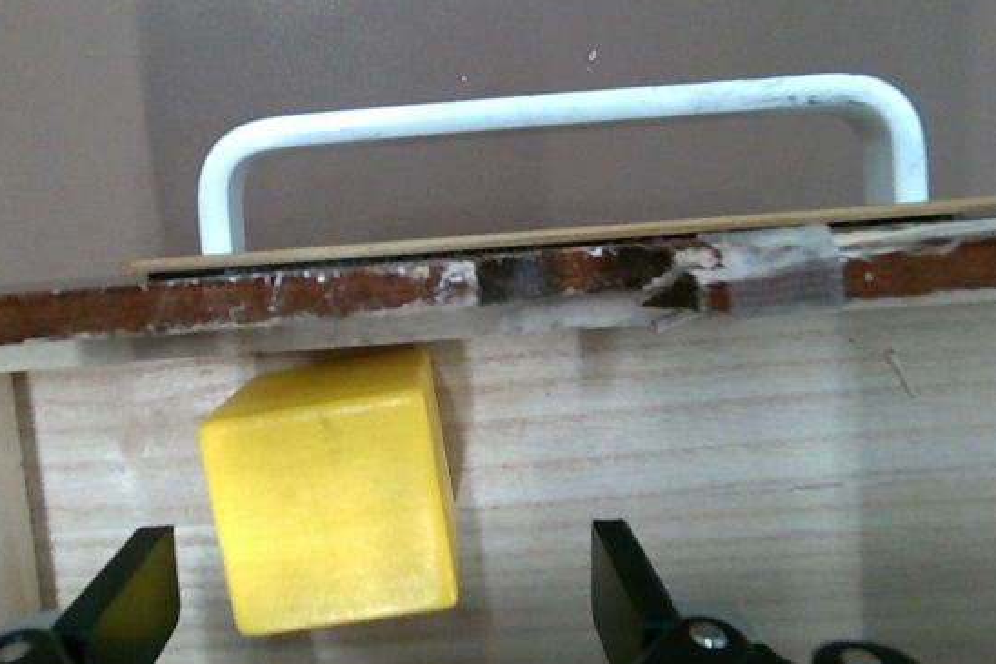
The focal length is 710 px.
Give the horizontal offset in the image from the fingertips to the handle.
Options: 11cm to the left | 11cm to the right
11cm to the right
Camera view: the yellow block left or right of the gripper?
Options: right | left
left
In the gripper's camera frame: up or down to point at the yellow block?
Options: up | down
up
